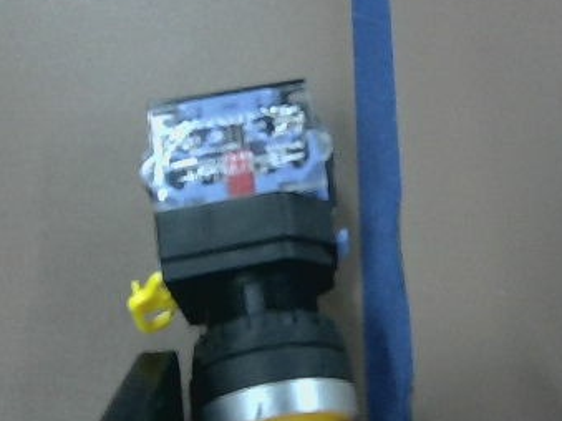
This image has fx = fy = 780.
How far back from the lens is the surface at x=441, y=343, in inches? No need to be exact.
7 in from the camera.
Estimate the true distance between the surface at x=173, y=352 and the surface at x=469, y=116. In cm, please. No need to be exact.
Just about 9 cm.
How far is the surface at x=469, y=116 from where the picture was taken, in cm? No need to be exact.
It's roughly 19 cm from the lens.
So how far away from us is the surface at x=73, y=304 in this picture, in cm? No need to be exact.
I'd estimate 18 cm.
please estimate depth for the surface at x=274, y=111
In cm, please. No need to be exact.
It's 15 cm away.
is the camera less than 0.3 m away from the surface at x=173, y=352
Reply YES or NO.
YES
